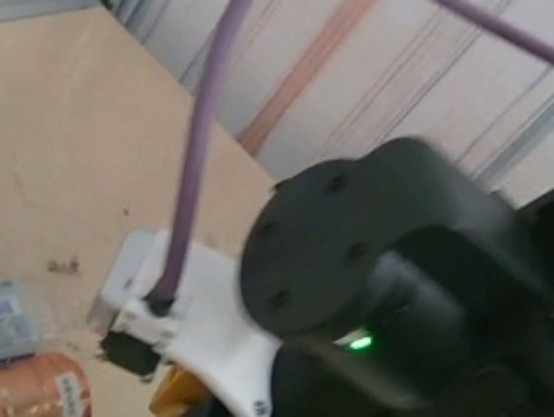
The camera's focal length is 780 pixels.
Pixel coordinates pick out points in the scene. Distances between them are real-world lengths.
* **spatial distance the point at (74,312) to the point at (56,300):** 0.7 inches
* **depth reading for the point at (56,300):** 23.2 inches
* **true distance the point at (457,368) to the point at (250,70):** 28.7 inches
